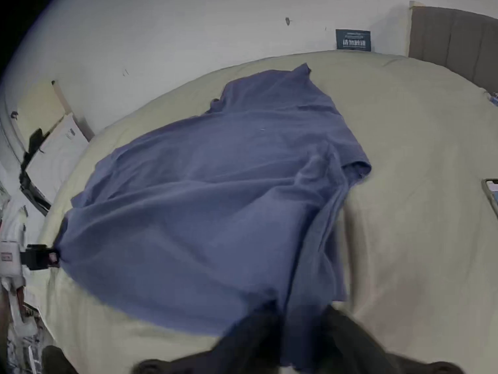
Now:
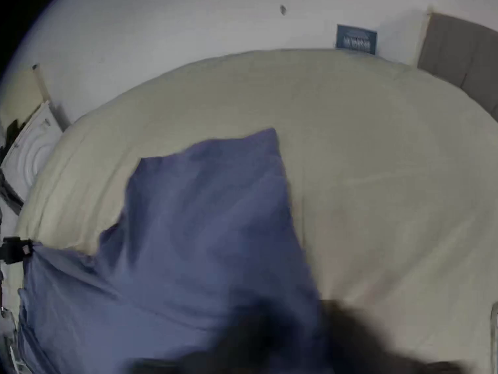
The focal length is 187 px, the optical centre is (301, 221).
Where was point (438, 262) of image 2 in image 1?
[419, 145]
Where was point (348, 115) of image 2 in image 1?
[349, 87]
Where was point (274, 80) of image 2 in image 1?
hidden
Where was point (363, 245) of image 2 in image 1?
[367, 135]
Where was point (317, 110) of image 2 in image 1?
[327, 86]
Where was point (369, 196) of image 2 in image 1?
[367, 118]
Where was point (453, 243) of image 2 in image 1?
[429, 138]
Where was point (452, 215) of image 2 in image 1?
[426, 126]
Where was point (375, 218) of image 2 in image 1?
[372, 126]
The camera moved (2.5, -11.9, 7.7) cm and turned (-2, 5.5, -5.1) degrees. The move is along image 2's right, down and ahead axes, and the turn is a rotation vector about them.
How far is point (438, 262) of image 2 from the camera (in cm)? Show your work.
Same point in image 1: (419, 145)
Lens distortion: too large to triangulate
Depth ~ 11.9 cm
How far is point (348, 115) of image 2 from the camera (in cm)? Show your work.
Same point in image 1: (349, 87)
Lens distortion: too large to triangulate
Depth ~ 20.5 cm
